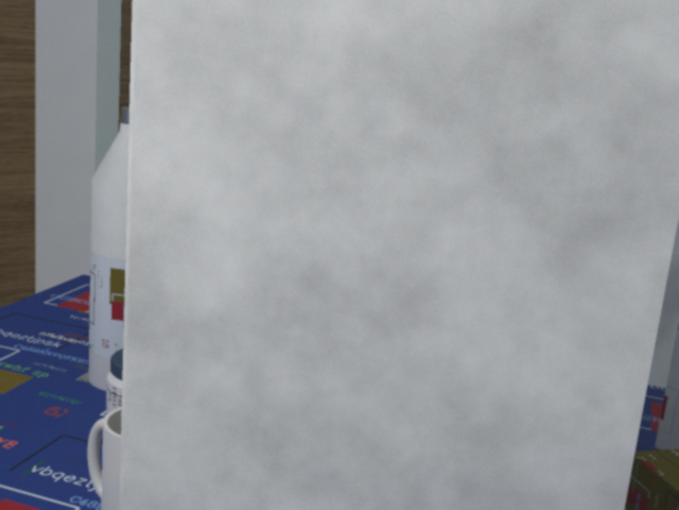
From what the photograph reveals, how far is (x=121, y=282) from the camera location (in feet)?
3.201

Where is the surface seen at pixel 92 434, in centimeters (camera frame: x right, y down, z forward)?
(-20.2, 14.7, 74.1)

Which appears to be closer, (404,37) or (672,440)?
(404,37)

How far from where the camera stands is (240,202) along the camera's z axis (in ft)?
1.546

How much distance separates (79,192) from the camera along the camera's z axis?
2.496 m

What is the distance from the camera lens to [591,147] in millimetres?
448

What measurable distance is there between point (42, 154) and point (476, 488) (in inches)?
88.04

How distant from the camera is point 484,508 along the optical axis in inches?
19.78

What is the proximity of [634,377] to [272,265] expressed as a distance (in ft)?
0.657

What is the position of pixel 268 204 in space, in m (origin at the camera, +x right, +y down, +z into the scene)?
(-0.037, -0.026, 0.470)

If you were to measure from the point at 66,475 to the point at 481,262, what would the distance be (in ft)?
1.714

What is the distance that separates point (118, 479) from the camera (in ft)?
2.240

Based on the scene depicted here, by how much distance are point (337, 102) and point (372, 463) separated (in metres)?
0.199

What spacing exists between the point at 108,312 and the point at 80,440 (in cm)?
15.2

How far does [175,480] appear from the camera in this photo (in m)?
0.515

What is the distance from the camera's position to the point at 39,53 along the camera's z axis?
2440 mm

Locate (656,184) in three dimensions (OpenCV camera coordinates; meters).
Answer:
(0.158, -0.035, 0.450)

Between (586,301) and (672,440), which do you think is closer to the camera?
(586,301)

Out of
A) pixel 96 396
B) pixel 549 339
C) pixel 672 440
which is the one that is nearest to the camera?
pixel 549 339

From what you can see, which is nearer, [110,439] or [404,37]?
[404,37]

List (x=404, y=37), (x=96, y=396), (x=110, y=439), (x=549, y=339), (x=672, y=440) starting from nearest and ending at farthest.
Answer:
(x=404, y=37) → (x=549, y=339) → (x=110, y=439) → (x=672, y=440) → (x=96, y=396)

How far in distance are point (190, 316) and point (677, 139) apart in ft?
0.873

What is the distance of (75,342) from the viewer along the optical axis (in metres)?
1.142
